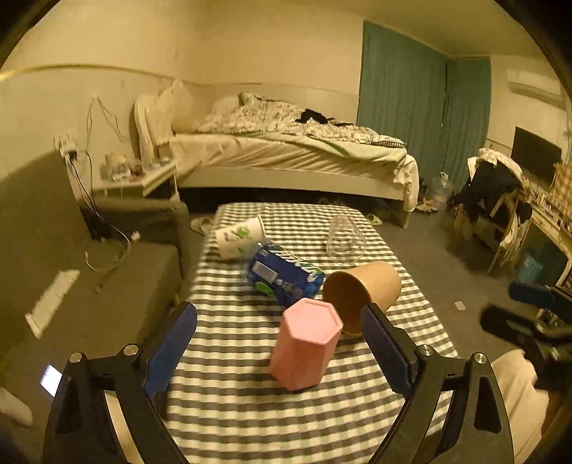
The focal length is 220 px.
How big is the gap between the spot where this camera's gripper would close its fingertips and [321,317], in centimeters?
7.2

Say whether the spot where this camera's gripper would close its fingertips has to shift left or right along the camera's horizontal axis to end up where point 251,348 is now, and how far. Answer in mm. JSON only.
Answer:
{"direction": "left", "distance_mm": 32}

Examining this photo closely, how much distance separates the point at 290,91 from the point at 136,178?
7.593 feet

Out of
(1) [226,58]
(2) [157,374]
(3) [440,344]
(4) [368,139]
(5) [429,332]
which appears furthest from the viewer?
(1) [226,58]

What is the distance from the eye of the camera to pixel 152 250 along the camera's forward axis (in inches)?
28.34

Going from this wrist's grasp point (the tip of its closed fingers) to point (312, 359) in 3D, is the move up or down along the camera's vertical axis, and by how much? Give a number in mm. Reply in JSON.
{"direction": "down", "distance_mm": 66}

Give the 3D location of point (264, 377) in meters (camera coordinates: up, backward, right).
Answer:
(-0.151, -0.216, -0.016)

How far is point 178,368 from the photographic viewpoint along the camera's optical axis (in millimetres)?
209

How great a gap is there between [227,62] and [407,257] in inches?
116.15

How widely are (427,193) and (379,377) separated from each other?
119.04 inches

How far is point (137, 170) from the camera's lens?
98.5 cm

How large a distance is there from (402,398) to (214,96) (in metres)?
3.133

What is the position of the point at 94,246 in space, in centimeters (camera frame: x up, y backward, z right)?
(-0.9, -68.5, -77.0)

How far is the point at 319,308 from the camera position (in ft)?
0.630

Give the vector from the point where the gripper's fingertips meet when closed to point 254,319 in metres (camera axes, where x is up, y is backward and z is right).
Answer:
(-0.067, -0.155, -0.031)

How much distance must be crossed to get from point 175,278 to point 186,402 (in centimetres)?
65.2

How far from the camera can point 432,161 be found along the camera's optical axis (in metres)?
2.751

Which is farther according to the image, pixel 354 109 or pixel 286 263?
pixel 354 109

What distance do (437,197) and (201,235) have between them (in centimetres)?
267.3

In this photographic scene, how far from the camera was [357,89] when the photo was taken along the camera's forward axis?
2275mm

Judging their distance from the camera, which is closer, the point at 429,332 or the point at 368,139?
the point at 429,332

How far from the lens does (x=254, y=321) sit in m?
0.283

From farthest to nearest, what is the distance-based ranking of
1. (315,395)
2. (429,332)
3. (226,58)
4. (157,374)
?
(226,58) > (429,332) > (315,395) > (157,374)

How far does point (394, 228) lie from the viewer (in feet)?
5.482

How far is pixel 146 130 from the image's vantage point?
1159mm

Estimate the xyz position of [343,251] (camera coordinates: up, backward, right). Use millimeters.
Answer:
(-15, -434, 133)

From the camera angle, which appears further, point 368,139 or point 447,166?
point 447,166
